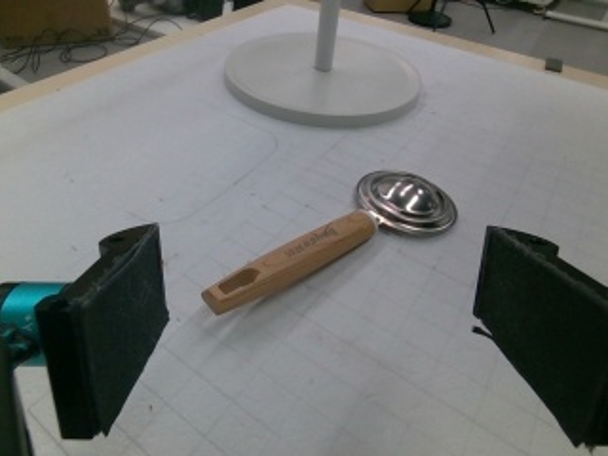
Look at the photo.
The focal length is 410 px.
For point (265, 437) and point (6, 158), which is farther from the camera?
It would be point (6, 158).
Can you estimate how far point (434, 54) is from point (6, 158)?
About 48.3 centimetres, straight-line.
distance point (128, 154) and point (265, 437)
It comes to 24.0 centimetres.
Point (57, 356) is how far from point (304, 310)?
17.5 centimetres
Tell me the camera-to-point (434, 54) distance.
Maybe 52.9 centimetres.
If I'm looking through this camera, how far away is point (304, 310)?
Close to 23.1 centimetres.
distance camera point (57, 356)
About 6.2 centimetres.
